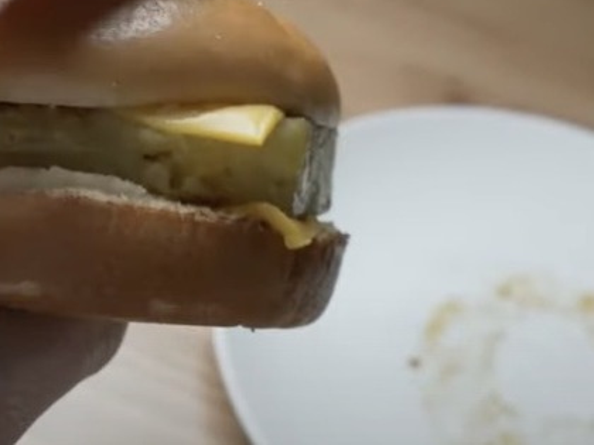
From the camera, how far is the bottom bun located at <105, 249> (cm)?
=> 42.1
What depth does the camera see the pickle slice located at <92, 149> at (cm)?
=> 43.2
